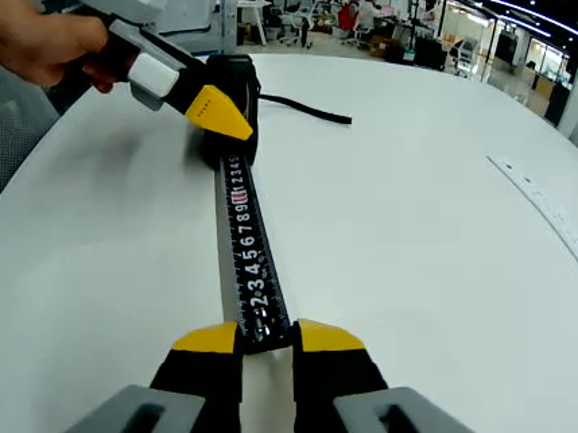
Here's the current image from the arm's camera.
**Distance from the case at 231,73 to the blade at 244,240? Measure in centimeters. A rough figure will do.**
13

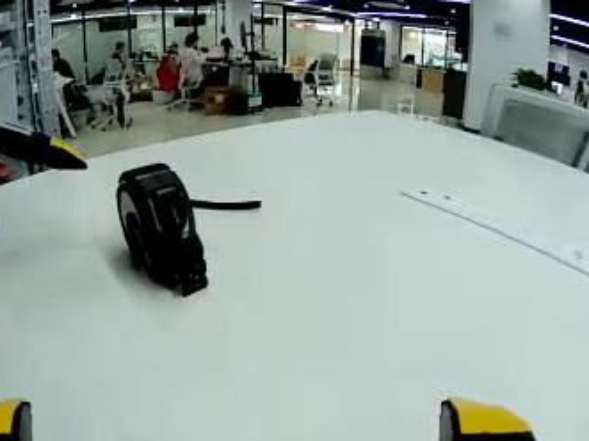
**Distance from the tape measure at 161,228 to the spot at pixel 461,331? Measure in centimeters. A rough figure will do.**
23

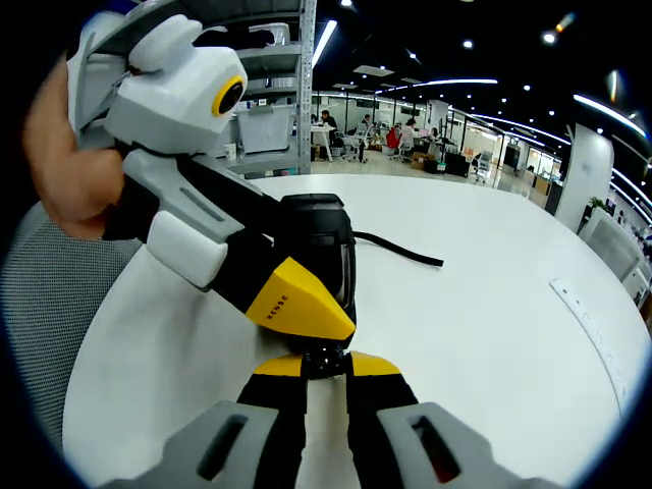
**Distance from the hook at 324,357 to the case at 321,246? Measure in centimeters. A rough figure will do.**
6

